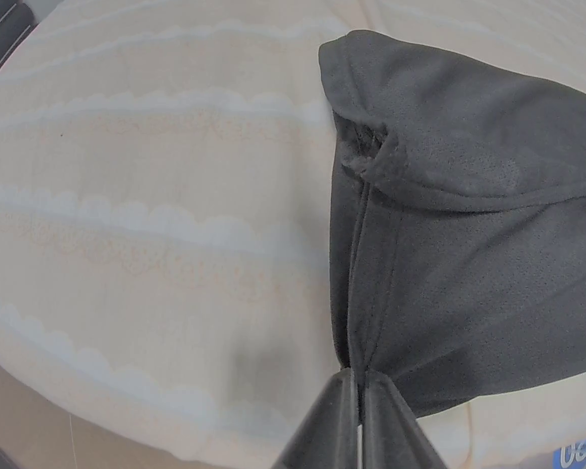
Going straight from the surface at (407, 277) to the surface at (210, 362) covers 3.5 inches.
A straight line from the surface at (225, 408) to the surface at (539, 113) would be 9.4 inches long.
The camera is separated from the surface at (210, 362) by 4.1 inches.
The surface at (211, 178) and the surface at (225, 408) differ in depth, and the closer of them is the surface at (225, 408).
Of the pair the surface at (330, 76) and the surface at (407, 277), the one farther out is the surface at (330, 76).
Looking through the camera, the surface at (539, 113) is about 4.3 inches away.
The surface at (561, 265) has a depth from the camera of 3.3 inches.
